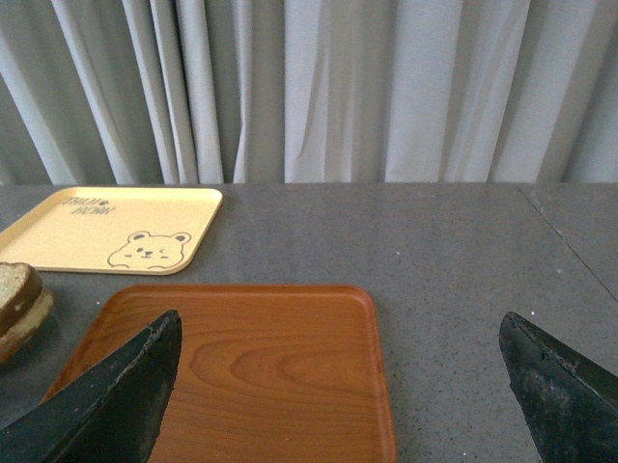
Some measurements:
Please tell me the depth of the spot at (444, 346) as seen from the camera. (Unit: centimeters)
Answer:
~39.6 centimetres
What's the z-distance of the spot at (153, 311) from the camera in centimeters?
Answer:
~44.2 centimetres
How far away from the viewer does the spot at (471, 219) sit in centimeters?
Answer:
~60.1 centimetres
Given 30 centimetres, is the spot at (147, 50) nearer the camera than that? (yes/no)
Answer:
no
